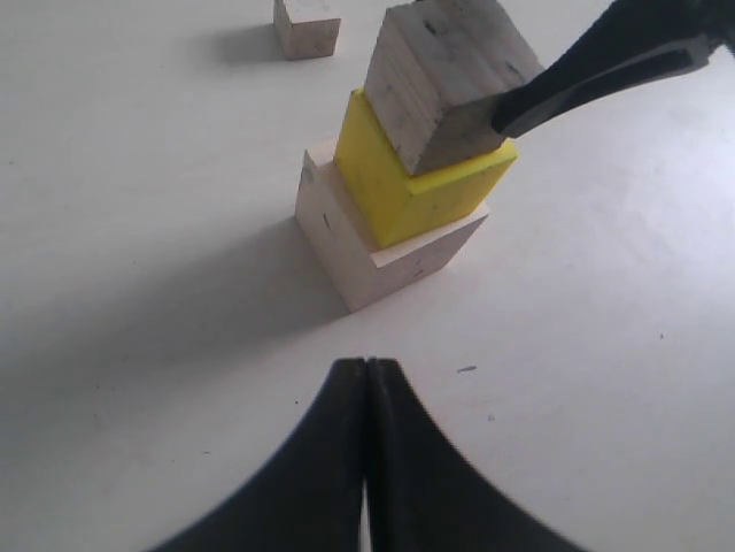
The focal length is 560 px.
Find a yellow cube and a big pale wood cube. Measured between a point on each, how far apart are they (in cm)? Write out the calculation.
Yellow cube: pixel (402, 206), depth ≈ 25.8 cm
Big pale wood cube: pixel (448, 56), depth ≈ 21.6 cm
Gap across the image ≈ 5.5 cm
Depth gap = 25.8 − 21.6 = 4.2 cm
Straight-line distance = √(gap across the image² + depth gap²) = √(5.5² + 4.2²) = 6.9 cm
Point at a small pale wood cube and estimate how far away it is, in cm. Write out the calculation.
Location: (307, 23)
Edge pixels: (276, 29), (338, 29)
Apparent span = 338 − 276 = 62 px
Physical span ≈ 5.0 cm
Depth = focal length × physical span / apparent span = 560 × 5.0 / 62 = 45.2 cm
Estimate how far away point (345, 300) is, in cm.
36.5
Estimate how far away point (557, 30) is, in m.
0.519
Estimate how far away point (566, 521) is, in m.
0.333
